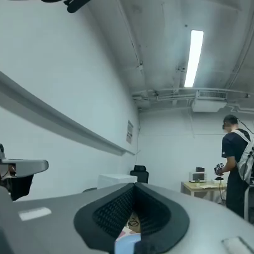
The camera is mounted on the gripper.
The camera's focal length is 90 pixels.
In the depth comparison of pixel (81, 104) and pixel (194, 161), the closer one is pixel (81, 104).
The z-distance from the camera to pixel (105, 129) is 1.39 m.
Along the camera's viewing axis, pixel (108, 146) is 1.70 m out.
Measured from the camera, pixel (141, 156) is 2.68 m away.
Pixel (172, 57) lies at roughly 1.66 m from the camera.
Pixel (195, 60) is at a depth of 1.18 m.
The segment joining pixel (194, 161) and pixel (81, 104) has a length of 2.85 m.
